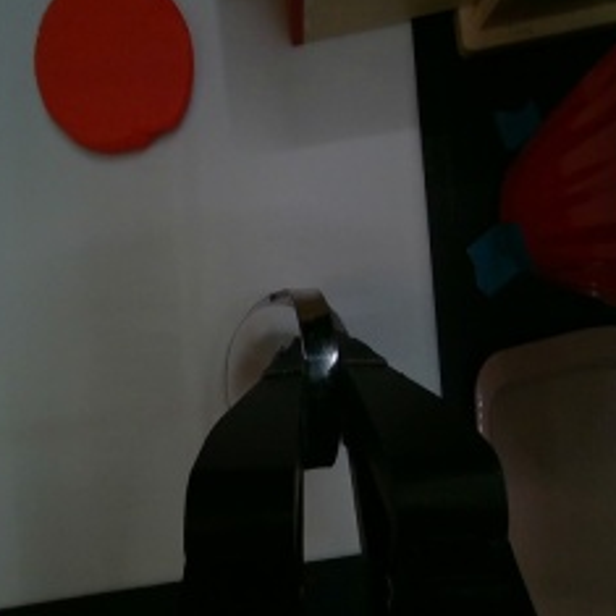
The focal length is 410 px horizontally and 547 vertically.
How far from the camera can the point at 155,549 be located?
0.727ft

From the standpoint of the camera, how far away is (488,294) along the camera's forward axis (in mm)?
233

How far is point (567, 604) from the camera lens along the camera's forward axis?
23.3cm

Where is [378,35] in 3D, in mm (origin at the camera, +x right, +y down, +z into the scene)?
(40, -115, 232)

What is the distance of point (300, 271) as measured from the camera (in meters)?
0.228

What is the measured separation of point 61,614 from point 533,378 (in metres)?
0.281

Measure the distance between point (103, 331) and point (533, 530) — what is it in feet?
0.831

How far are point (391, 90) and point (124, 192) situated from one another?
0.510 feet

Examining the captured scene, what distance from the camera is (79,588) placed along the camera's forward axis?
0.219 m

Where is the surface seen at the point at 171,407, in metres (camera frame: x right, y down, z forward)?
(-0.075, 0.041, 0.223)

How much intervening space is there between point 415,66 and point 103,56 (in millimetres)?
171

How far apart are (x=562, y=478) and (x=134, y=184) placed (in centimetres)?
26.9

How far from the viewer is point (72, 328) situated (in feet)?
0.722

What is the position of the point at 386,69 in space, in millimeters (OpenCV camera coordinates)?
(44, -101, 232)

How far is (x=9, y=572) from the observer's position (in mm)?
217

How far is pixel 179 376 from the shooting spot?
0.733ft

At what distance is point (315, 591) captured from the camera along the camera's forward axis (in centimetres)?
22.8

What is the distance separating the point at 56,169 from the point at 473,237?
0.234 metres
